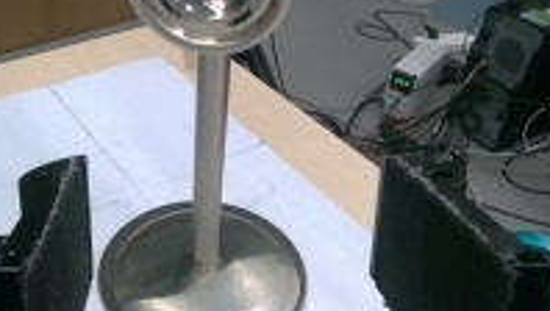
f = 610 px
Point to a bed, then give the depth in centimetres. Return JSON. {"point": null, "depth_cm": null}
How far is the spot at (365, 143) to the spot at (451, 62)? I need it in centimetres. Return JSON. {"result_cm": 44.5}
